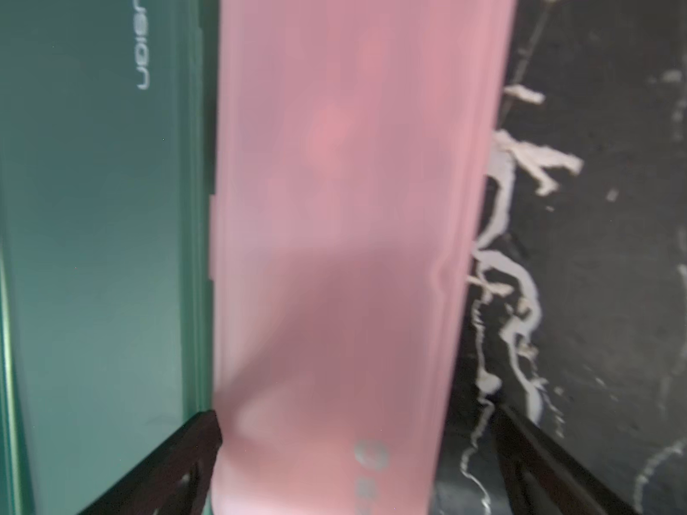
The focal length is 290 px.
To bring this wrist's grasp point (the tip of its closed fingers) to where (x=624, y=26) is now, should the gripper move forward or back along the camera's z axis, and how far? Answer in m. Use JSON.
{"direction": "back", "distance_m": 0.018}

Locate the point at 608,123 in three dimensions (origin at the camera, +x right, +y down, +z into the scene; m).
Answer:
(0.077, -0.036, 0.080)

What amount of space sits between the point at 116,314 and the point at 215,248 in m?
0.045

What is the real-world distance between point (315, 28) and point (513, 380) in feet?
0.405

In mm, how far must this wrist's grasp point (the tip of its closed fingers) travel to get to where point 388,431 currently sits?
15

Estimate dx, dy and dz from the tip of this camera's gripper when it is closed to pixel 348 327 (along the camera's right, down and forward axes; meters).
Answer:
(-0.003, -0.029, 0.004)

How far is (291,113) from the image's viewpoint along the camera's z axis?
0.092 meters

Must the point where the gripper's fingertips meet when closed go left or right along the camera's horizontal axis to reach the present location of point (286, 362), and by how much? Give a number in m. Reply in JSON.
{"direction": "left", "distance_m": 0.025}

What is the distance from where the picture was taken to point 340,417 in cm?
10.3

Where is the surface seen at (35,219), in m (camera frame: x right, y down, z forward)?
(-0.108, -0.013, 0.106)

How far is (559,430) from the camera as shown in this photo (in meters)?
0.094

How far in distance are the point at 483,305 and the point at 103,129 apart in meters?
0.136

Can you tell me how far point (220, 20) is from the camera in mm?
91

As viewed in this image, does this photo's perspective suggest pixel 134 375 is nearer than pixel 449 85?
No

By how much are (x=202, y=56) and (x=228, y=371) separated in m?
0.098

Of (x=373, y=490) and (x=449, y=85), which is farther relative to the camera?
(x=373, y=490)

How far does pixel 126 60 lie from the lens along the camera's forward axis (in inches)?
3.69

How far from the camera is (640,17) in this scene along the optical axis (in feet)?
0.248

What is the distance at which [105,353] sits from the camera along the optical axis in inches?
4.38

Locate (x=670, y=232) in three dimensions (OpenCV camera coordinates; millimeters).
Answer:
(96, -7, 80)

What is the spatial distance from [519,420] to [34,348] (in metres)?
0.177

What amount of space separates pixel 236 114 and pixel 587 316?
12.7cm

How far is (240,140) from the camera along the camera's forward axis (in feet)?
0.313

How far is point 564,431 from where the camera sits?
9.4 centimetres
